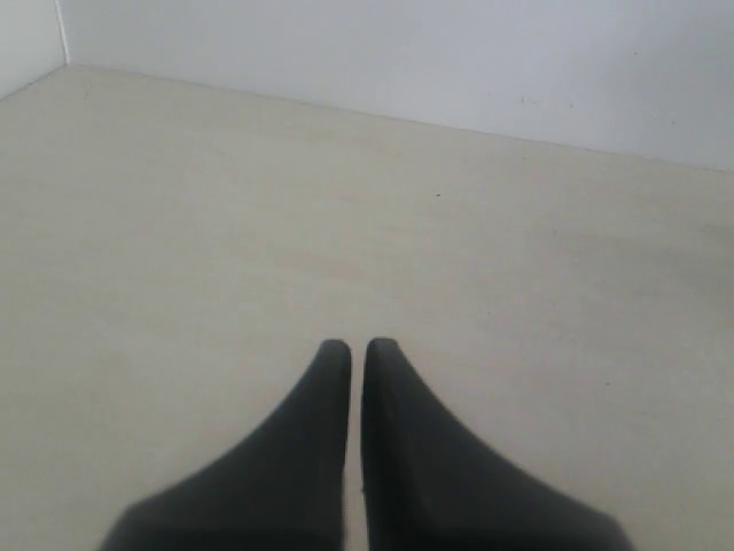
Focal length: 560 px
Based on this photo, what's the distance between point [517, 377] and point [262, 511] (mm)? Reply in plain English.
A string stretched from point [517, 377] to point [262, 511] would measure 319 millimeters.

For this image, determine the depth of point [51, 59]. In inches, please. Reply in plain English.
From the viewpoint of this photo, point [51, 59] is 25.7 inches away.

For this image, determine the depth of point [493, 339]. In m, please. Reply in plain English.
In camera coordinates, point [493, 339] has a depth of 0.377 meters.

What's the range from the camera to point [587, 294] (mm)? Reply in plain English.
In this image, the depth of point [587, 294] is roughly 430 millimeters.

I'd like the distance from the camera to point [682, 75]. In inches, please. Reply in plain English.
Point [682, 75] sits 23.1 inches from the camera.

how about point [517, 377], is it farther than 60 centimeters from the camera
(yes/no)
No.

